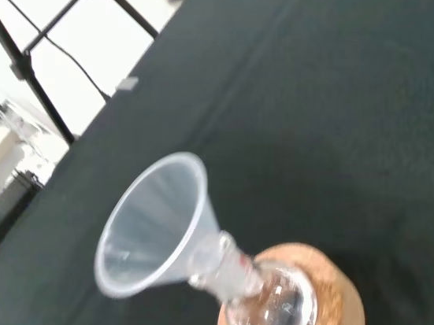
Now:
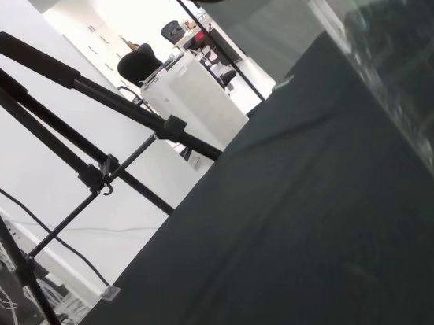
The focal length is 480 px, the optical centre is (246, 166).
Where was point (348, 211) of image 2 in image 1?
[374, 4]
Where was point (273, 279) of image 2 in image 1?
[307, 60]
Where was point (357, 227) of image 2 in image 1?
[385, 15]
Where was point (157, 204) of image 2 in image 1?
[129, 14]
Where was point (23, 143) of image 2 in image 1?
out of view
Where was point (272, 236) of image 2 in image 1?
[298, 28]
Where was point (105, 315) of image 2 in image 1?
[128, 100]
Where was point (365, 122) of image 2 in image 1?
out of view
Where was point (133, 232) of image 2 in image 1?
[80, 50]
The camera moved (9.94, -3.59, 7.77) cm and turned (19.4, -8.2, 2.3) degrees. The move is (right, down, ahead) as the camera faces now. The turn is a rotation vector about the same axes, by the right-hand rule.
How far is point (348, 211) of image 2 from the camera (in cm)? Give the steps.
In image 1: (374, 4)
Lens distortion: small
Without the rotation = (374, 4) rotated by (-19.4, 8.2, -2.3) degrees = (439, 163)
Shift in x = 439 - 348 = 91 px
Pixels from centre = 439 - 246 = 193 px
Depth = (focal length · move right - pixels from centre · move ahead) / shift = (480 · 9.94 - 193 · 7.77) / 91 = (4771.2 - 1499.61) / 91 = 3271.59 / 91 = 36.0 cm
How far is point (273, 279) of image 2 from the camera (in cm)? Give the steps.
In image 1: (307, 60)
Lens distortion: small
Without the rotation = (307, 60) rotated by (-19.4, 8.2, -2.3) degrees = (376, 220)
Shift in x = 376 - 273 = 103 px
Pixels from centre = 376 - 246 = 130 px
Depth = (focal length · move right - pixels from centre · move ahead) / shift = (480 · 9.94 - 130 · 7.77) / 103 = (4771.2 - 1010.1) / 103 = 3761.1 / 103 = 36.5 cm
